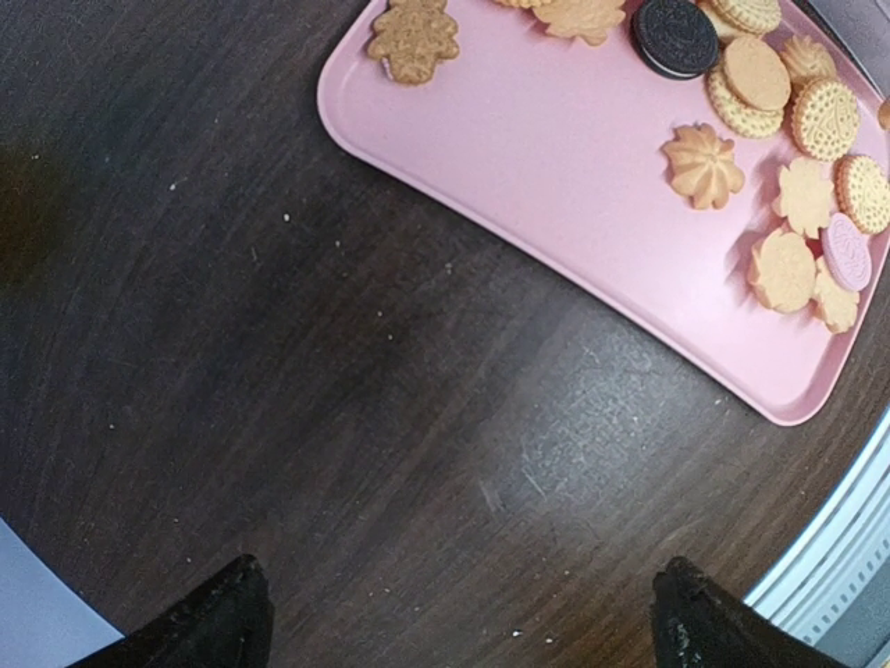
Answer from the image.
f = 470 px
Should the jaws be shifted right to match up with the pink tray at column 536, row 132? Yes.
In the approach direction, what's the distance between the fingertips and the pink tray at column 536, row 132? 14.9 cm.
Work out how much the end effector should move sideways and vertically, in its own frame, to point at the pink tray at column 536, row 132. Right: 3.2 cm / up: 9.5 cm.
